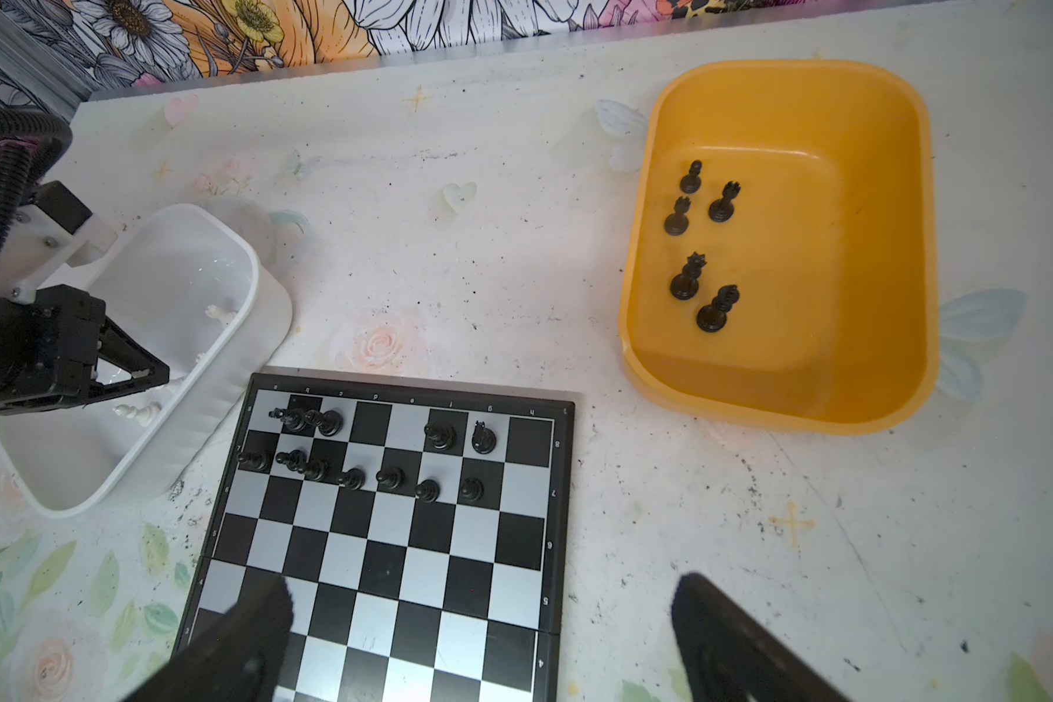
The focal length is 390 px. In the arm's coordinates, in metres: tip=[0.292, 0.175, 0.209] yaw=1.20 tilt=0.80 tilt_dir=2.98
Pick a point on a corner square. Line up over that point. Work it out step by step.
Corner square: pixel (530, 432)
Where the gripper would land: (536, 536)
Error right in the image: about -0.002 m
Error up in the image: about 0.066 m
Image right, in the arm's axes = (cos(yaw), sin(yaw)) = (cos(1.20), sin(1.20)) = (0.362, 0.932)
Image up, in the arm's axes = (-sin(yaw), cos(yaw)) = (-0.932, 0.362)
Move = error right * image right + error up * image up = -0.002 * (0.362, 0.932) + 0.066 * (-0.932, 0.362) = (-0.062, 0.022) m
Target = tip + move = (0.292, 0.175) + (-0.062, 0.022) = (0.230, 0.197) m
Length of the move = sqrt((-0.062)^2 + 0.022^2) = 0.066 m
Lined up to begin with (within 0.02 m)? 0.066 >= 0.02, so no
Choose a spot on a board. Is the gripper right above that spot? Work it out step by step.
Board: pixel (425, 588)
Where the gripper would land: (536, 536)
Error right in the image: about -0.079 m
Error up in the image: about -0.032 m
Image right, in the arm's axes = (cos(yaw), sin(yaw)) = (cos(1.20), sin(1.20)) = (0.362, 0.932)
Image up, in the arm's axes = (-sin(yaw), cos(yaw)) = (-0.932, 0.362)
Move = error right * image right + error up * image up = -0.079 * (0.362, 0.932) + (-0.032) * (-0.932, 0.362) = (0.001, -0.085) m
Target = tip + move = (0.292, 0.175) + (0.001, -0.085) = (0.293, 0.090) m
Length of the move = sqrt(0.001^2 + (-0.085)^2) = 0.085 m
Lined up (within 0.02 m)? 0.085 >= 0.02, so no
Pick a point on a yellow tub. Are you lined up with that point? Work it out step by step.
Yellow tub: pixel (822, 354)
Where the gripper would land: (536, 536)
Error right in the image: about 0.206 m
Error up in the image: about 0.111 m
Image right, in the arm's axes = (cos(yaw), sin(yaw)) = (cos(1.20), sin(1.20)) = (0.362, 0.932)
Image up, in the arm's axes = (-sin(yaw), cos(yaw)) = (-0.932, 0.362)
Move = error right * image right + error up * image up = 0.206 * (0.362, 0.932) + 0.111 * (-0.932, 0.362) = (-0.029, 0.232) m
Target = tip + move = (0.292, 0.175) + (-0.029, 0.232) = (0.263, 0.407) m
Length of the move = sqrt((-0.029)^2 + 0.232^2) = 0.234 m
Lined up (within 0.02 m)? 0.234 >= 0.02, so no
